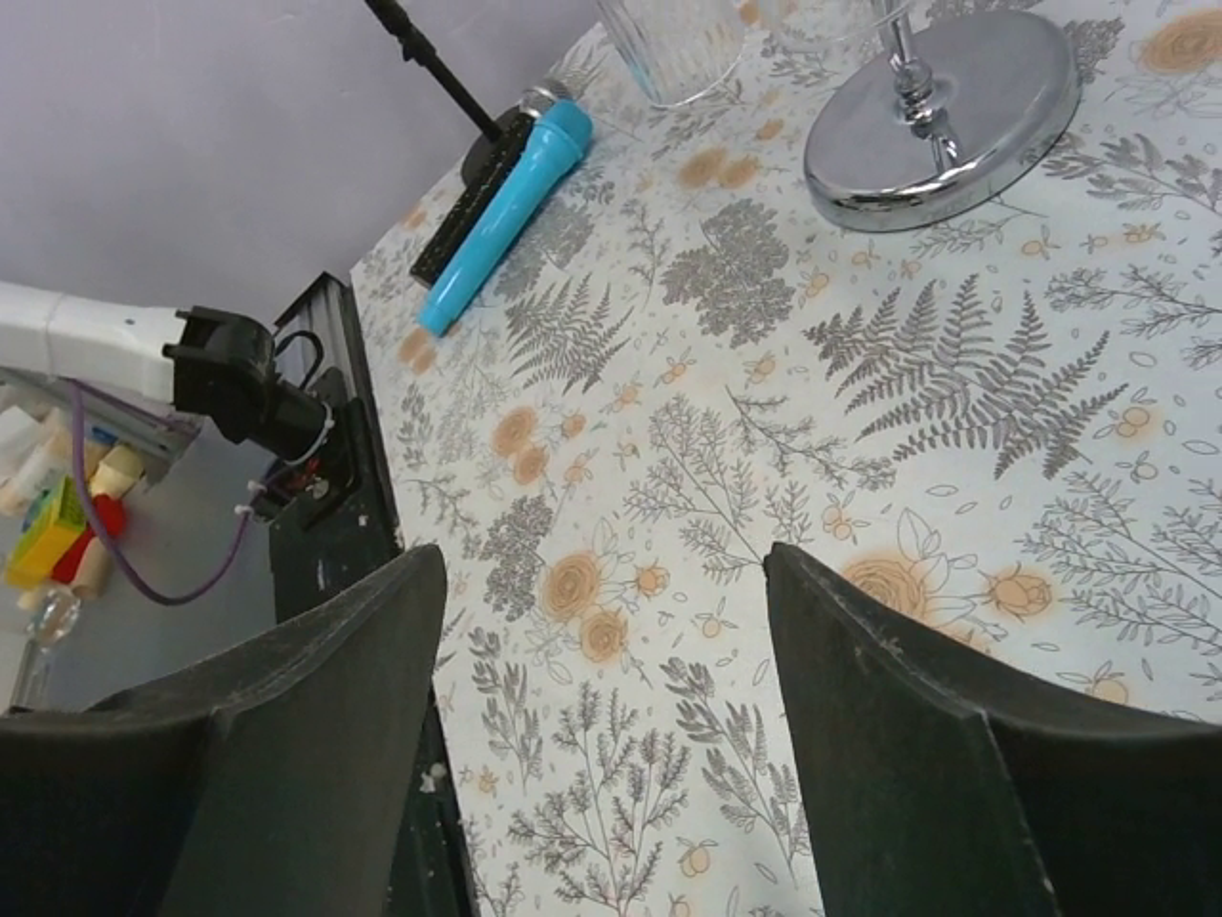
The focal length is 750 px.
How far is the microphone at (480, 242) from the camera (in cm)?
64.8
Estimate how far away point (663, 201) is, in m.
0.558
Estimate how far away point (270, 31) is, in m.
0.739
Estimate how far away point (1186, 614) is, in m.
0.249
